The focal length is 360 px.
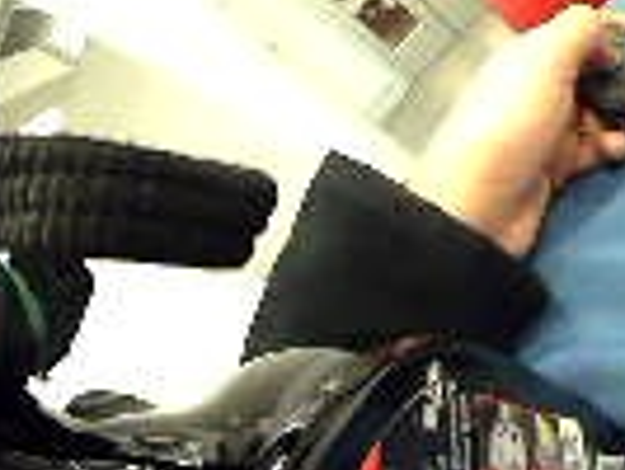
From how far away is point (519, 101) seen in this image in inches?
5.69

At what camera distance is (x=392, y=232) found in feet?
0.438

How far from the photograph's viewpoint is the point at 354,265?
0.139m

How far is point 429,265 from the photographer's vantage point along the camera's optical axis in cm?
13.1

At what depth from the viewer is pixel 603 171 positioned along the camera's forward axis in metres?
0.155

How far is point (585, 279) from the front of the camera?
130 mm

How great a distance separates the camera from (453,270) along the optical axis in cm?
13.0

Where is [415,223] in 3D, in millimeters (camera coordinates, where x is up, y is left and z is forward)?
(5, -37, 131)

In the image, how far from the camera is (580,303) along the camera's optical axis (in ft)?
0.414

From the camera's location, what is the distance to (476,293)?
132 millimetres
